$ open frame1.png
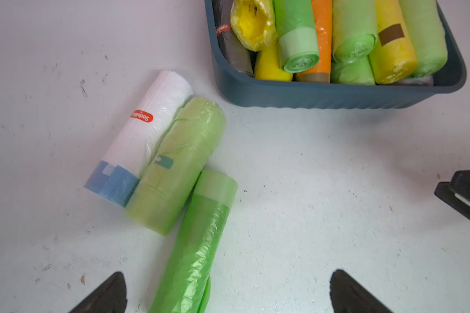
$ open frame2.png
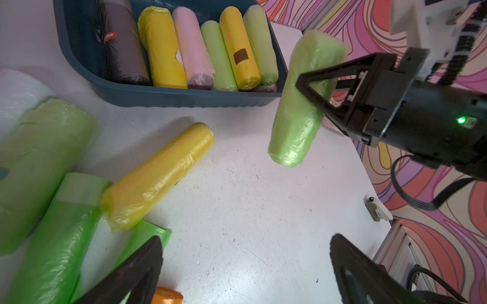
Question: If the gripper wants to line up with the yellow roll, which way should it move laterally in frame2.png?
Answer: left

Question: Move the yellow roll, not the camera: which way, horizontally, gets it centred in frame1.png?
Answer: left

